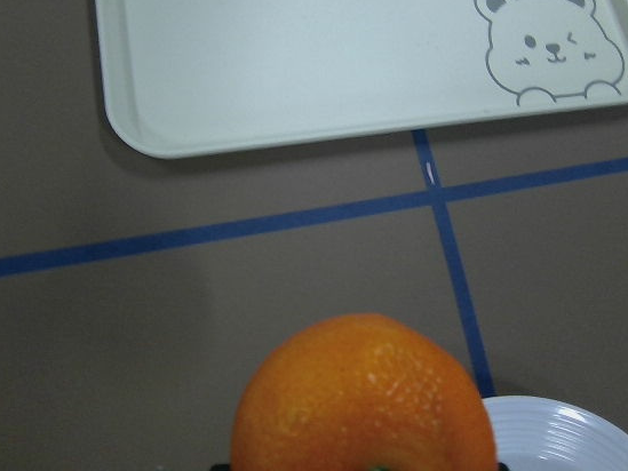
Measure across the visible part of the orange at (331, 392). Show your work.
Physical size ≈ 6.4 cm
Opposite edges: (244, 392), (477, 392)
Apparent size = 477 - 244 = 233 px
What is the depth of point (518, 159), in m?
0.354
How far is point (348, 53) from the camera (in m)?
0.350
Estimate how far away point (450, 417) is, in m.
0.132
